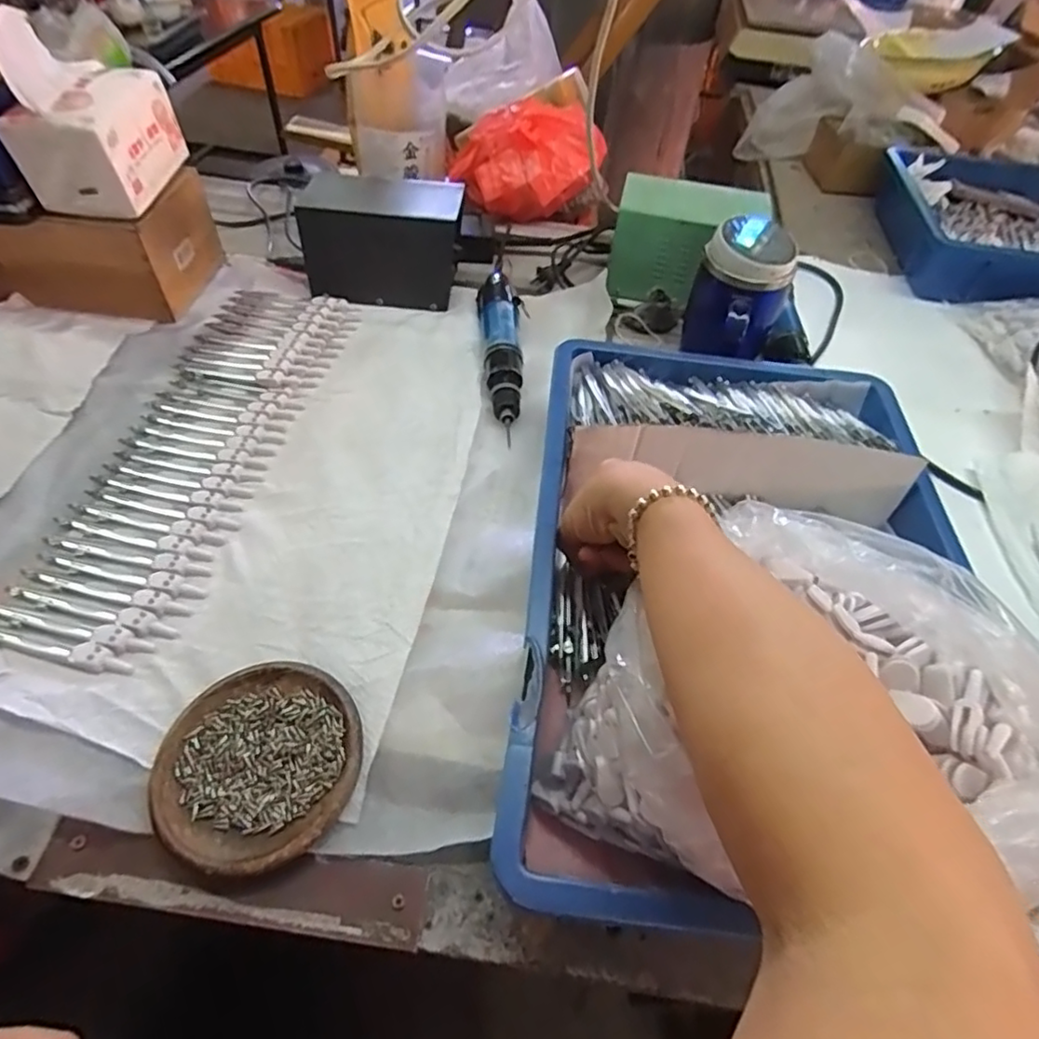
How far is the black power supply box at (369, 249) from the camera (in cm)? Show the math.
Edges: (295, 217), (462, 217)
Actual size across the view ≈ 17.9 cm
Size in the image = 462 - 295 = 167 px
Focal length ≈ 610 px
Depth = focal length · actual size / size in the image = 610 · 17.9 / 167 = 65.4 cm
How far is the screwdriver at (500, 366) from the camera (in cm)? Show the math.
Edges: (502, 271), (509, 445)
Actual size across the view ≈ 17.4 cm
Size in the image = √((509 - 502)² + (445 - 271)²) = 174 px
Depth = focal length · actual size / size in the image = 610 · 17.4 / 174 = 61.0 cm
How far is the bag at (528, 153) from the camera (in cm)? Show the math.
Edges: (448, 168), (590, 168)
Actual size across the view ≈ 18.6 cm
Size in the image = 590 - 448 = 142 px
Depth = focal length · actual size / size in the image = 610 · 18.6 / 142 = 79.9 cm
